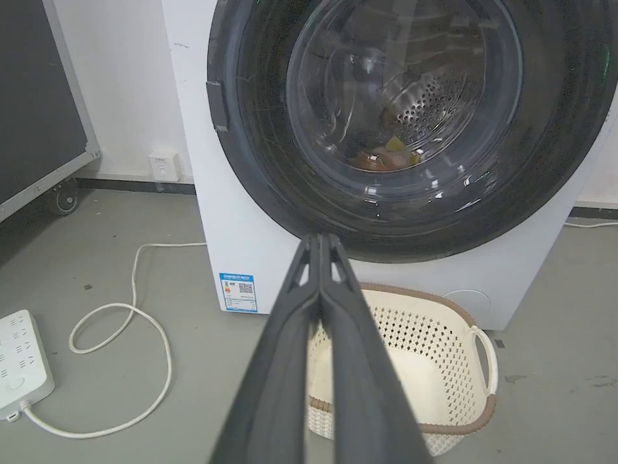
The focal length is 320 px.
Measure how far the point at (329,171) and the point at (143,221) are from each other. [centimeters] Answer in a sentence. The estimated distance from the point at (143,221) to the point at (329,171) is 80.5 centimeters.
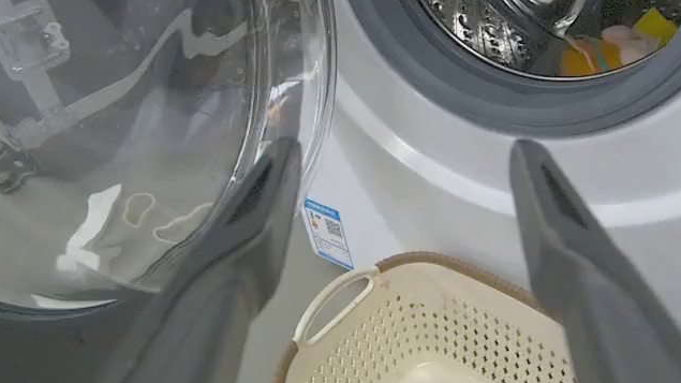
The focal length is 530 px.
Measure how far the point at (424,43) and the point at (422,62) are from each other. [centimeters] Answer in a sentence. The estimated distance from the point at (422,62) to the point at (424,43) is 3.4 centimeters.
